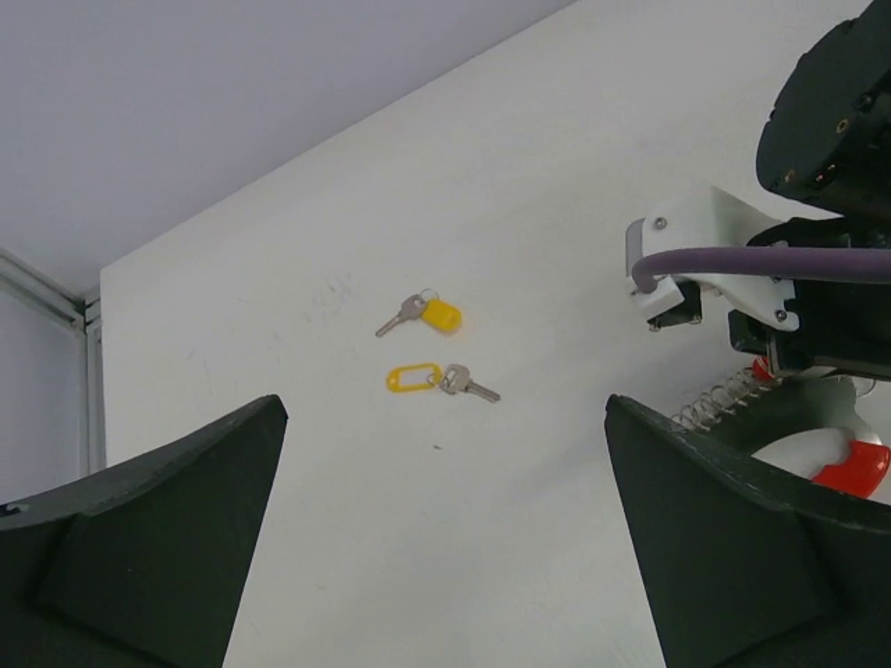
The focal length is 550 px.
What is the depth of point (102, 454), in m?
0.54
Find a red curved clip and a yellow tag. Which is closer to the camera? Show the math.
Red curved clip: pixel (858, 476), depth ≈ 32.2 cm
Yellow tag: pixel (419, 376), depth ≈ 45.4 cm
Comparison: 32.2 < 45.4
Closer to the camera: red curved clip
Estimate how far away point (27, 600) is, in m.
0.06
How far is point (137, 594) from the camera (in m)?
0.08
